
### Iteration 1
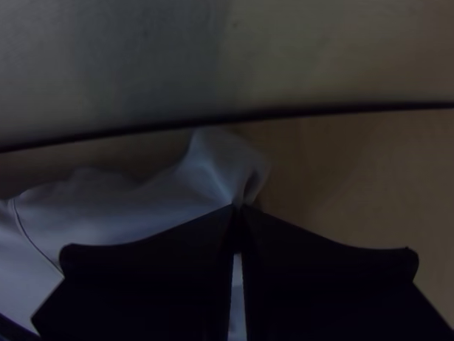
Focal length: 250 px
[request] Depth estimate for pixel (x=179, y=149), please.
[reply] 0.203 m
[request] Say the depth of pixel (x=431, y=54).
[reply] 0.131 m
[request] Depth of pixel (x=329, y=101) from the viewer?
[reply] 0.199 m
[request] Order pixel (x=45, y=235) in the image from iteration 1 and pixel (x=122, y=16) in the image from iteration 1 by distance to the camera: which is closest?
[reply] pixel (x=122, y=16) in the image from iteration 1

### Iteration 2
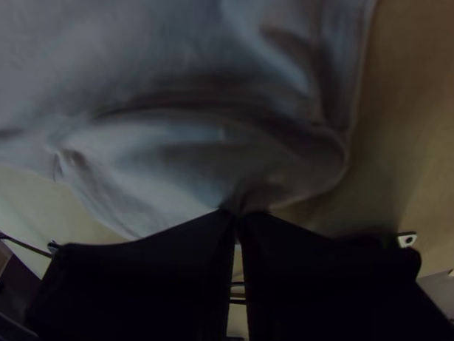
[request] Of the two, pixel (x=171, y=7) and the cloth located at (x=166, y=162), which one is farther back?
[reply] the cloth located at (x=166, y=162)

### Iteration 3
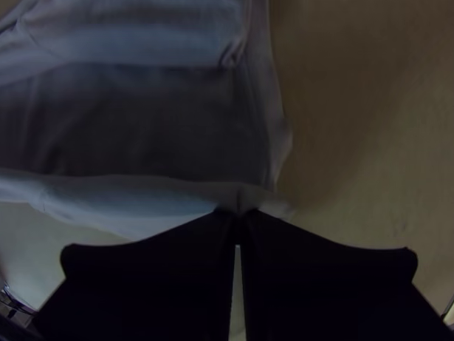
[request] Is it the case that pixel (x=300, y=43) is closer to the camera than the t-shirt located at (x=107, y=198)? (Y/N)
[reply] N

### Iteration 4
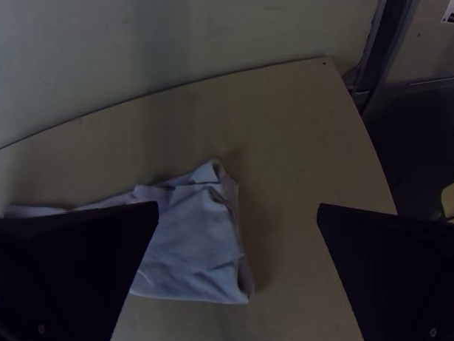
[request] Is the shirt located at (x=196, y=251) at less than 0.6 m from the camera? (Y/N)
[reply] Y
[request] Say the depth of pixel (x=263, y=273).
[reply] 0.366 m
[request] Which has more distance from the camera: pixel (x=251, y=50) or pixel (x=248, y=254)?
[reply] pixel (x=251, y=50)
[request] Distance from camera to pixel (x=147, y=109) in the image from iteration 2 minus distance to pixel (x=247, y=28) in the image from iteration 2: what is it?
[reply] 0.029 m
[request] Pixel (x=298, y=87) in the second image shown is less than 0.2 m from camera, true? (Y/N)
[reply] Y
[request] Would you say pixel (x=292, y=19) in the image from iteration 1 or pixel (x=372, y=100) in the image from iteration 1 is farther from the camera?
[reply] pixel (x=372, y=100) in the image from iteration 1
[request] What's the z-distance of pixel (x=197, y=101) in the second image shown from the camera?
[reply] 0.117 m
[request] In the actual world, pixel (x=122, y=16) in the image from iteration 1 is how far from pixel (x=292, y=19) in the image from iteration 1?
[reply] 0.093 m
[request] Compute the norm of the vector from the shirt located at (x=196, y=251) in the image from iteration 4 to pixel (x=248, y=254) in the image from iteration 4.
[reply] 0.080 m
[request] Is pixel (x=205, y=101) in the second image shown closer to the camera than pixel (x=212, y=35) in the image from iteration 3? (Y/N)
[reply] Y
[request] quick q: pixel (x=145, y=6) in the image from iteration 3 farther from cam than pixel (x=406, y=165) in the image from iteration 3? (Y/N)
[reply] N
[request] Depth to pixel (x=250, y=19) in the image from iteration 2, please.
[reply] 0.089 m
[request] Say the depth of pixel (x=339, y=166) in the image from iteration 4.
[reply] 0.400 m
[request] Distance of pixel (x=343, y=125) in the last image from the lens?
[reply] 0.423 m
